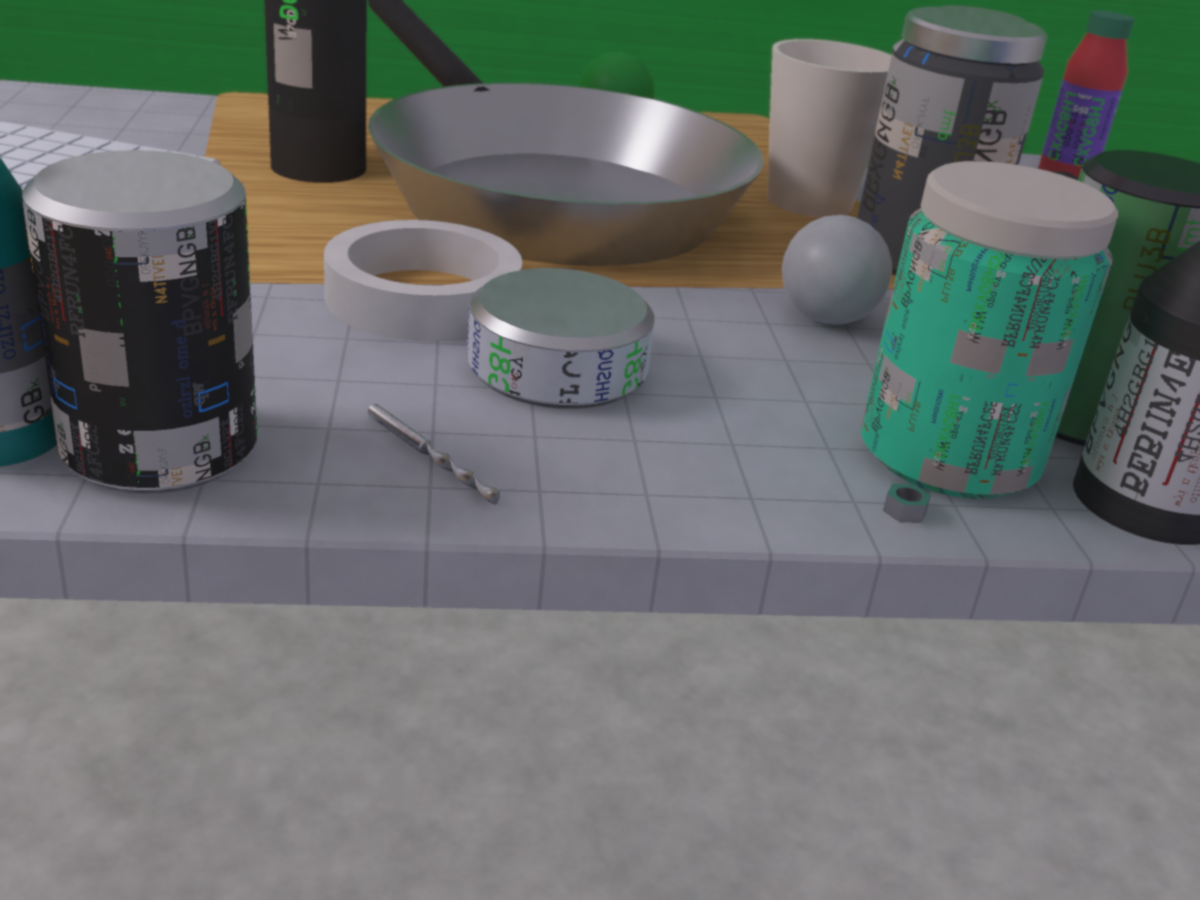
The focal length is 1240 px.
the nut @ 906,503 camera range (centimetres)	49.5
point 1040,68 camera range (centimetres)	68.3
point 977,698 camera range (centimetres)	177.7
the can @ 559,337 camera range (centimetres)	53.5
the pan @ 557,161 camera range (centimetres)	84.4
